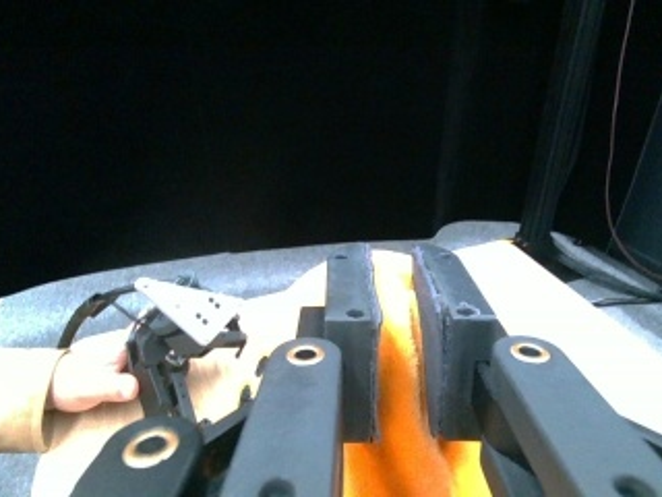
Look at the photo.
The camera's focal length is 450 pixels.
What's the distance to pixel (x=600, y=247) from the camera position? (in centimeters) About 159cm
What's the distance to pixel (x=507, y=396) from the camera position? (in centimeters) About 6cm
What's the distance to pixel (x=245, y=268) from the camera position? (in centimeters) About 166cm
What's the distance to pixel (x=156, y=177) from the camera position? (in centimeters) About 126cm
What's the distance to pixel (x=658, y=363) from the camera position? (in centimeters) About 45cm
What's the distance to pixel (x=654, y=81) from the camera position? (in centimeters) About 129cm
